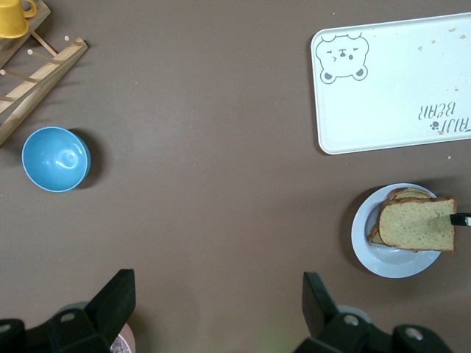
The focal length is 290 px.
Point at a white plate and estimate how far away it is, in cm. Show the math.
Pixel: (393, 80)
Edge pixels: (388, 22), (402, 145)
Apparent span = √((402 - 388)² + (145 - 22)²) = 124 px
Actual span ≈ 26.7 cm
Distance from the camera = focal length × actual span / apparent span = 290 × 26.7 / 124 = 62.4 cm
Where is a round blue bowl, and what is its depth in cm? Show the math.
Pixel: (54, 156)
Edge pixels: (31, 135), (78, 182)
Apparent span = √((78 - 31)² + (182 - 135)²) = 66 px
Actual span ≈ 13.4 cm
Distance from the camera = focal length × actual span / apparent span = 290 × 13.4 / 66 = 58.9 cm
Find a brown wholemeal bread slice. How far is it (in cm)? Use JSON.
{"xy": [411, 223], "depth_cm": 59.0}
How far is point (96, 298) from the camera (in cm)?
12.1
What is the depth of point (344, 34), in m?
0.609
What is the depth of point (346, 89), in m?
0.624
